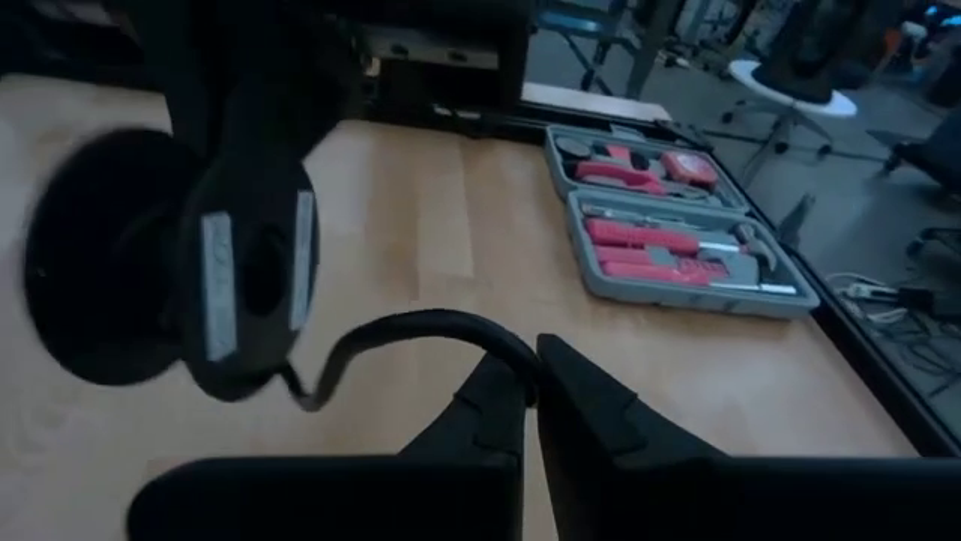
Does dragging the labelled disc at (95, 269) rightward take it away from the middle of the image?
No.
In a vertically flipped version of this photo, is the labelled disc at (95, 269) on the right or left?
Left.
